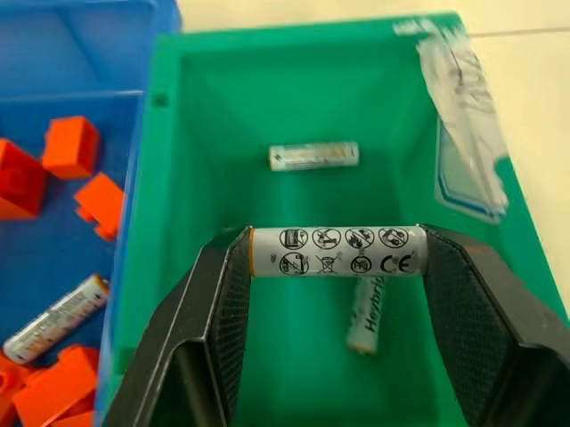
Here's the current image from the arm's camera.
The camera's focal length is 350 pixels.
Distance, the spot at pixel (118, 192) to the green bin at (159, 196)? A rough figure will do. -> The distance separating the spot at pixel (118, 192) and the green bin at (159, 196) is roughly 9 cm.
